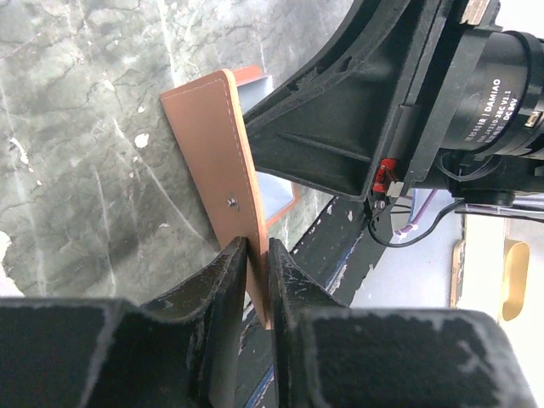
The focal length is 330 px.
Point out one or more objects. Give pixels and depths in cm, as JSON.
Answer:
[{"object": "small snap stud", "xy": [231, 201], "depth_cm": 14.5}]

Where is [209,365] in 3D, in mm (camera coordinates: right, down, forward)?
(-12, 32, 66)

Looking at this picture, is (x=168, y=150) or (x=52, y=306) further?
(x=168, y=150)

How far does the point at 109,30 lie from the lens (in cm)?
15.3

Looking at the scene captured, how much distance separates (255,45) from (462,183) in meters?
0.25

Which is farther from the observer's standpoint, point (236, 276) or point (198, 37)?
point (198, 37)

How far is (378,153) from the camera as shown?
15.6 centimetres

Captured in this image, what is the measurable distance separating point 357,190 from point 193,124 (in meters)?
0.09

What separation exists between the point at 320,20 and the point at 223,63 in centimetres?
12.3

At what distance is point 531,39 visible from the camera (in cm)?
14.5

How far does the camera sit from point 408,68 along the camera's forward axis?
133 mm

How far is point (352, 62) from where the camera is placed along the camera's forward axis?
138 millimetres

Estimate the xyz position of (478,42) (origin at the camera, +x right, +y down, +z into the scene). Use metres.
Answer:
(0.077, -0.061, 0.122)

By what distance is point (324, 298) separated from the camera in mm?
83

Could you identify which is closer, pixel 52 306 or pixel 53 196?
pixel 52 306

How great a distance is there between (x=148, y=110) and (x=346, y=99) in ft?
0.33

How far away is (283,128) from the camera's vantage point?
167 millimetres

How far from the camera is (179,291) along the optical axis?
87 mm
